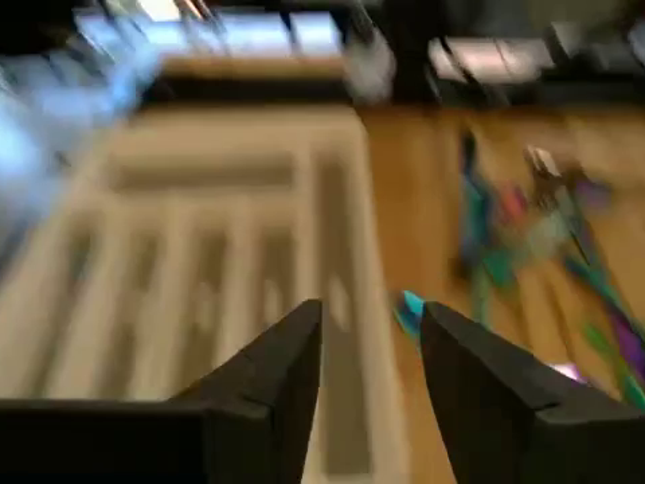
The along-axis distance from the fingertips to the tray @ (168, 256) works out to 28.3 centimeters.
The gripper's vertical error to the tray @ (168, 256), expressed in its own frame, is 9.2 centimeters down.
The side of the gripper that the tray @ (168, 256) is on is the left.
